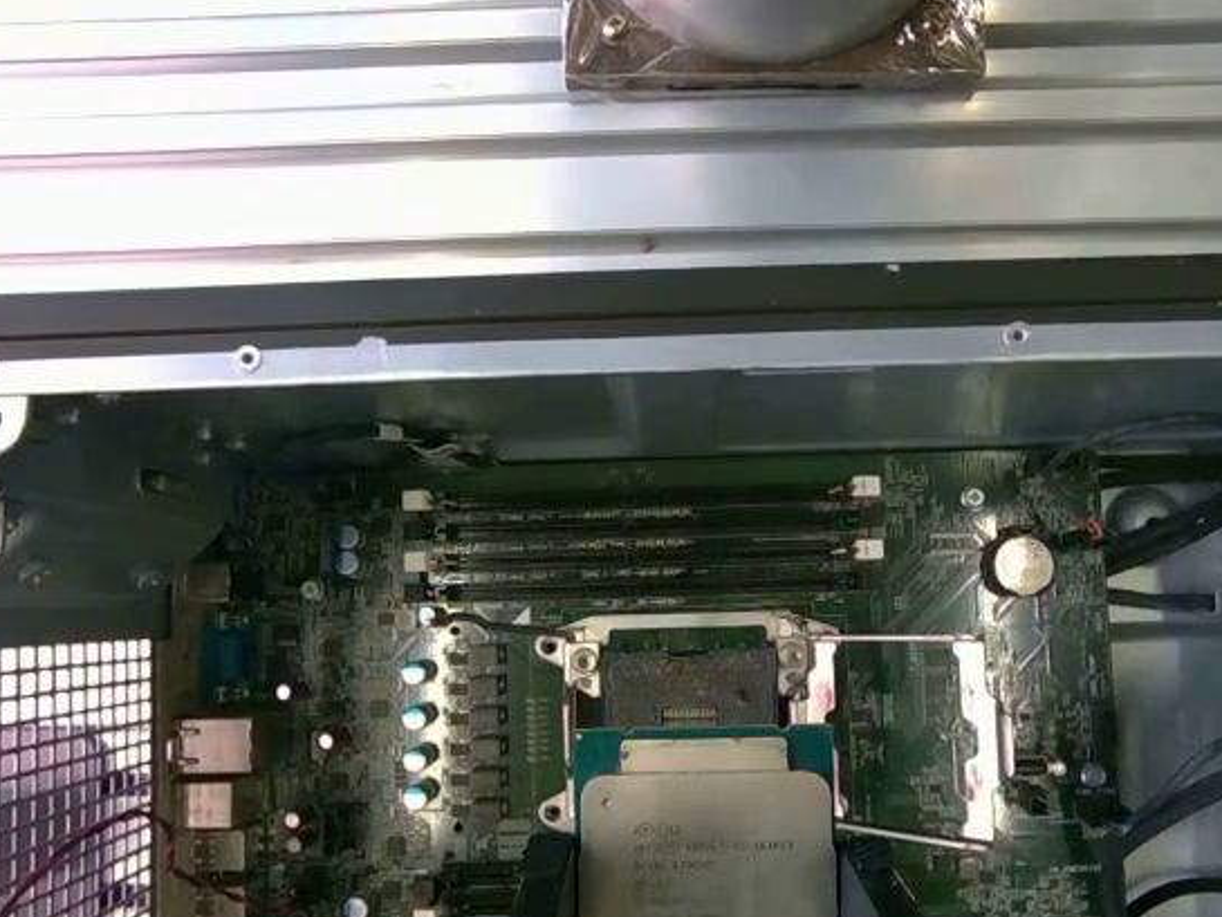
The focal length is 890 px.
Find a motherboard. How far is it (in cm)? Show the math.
Pixel: (433, 633)
Edges: (196, 703), (1111, 712)
Span in the image = sqrt((1111 - 196)^2 + (712 - 703)^2) = 915 px
Physical span ≈ 30.4 cm
Depth = focal length * physical span / span in the image = 890 * 30.4 / 915 = 29.6 cm
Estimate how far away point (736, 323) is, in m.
0.16
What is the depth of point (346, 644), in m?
0.30
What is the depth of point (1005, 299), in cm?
15.7
